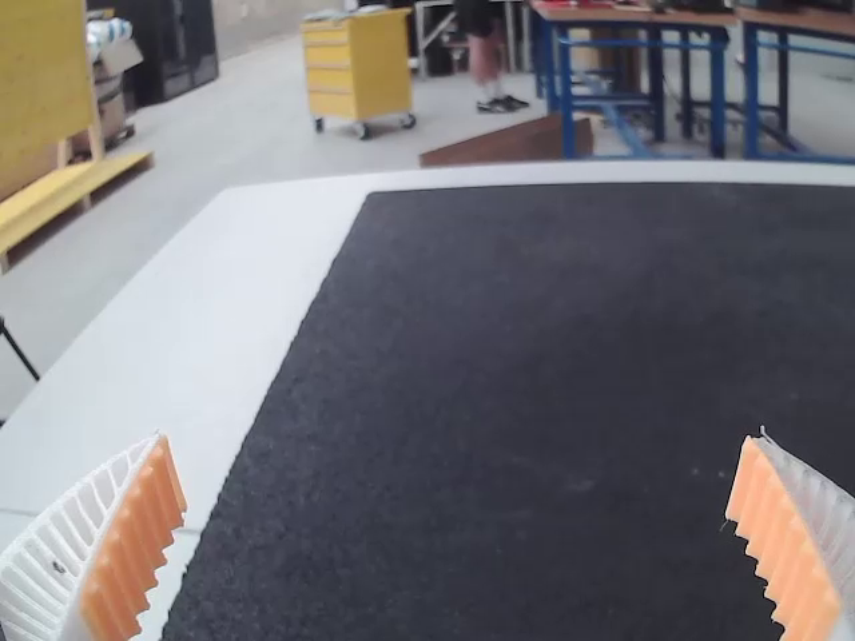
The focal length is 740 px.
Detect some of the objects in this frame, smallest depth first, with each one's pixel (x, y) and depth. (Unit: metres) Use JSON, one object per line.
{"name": "black mat", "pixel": [505, 414], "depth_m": 0.485}
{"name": "cardboard box", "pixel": [540, 139], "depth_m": 3.322}
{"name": "yellow wooden board", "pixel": [28, 210], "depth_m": 3.677}
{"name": "yellow drawer cabinet", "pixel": [357, 64], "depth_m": 4.230}
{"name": "cardboard box", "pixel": [118, 58], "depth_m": 5.051}
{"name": "black cabinet", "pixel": [177, 42], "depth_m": 6.216}

